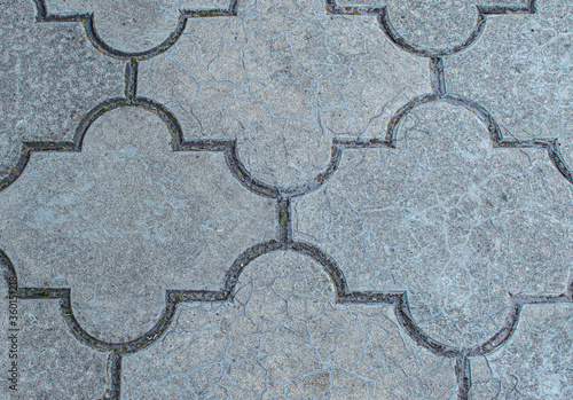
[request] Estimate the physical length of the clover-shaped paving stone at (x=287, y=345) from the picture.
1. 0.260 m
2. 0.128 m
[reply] 1
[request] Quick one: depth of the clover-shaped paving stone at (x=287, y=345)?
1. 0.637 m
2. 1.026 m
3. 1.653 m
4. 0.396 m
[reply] 4
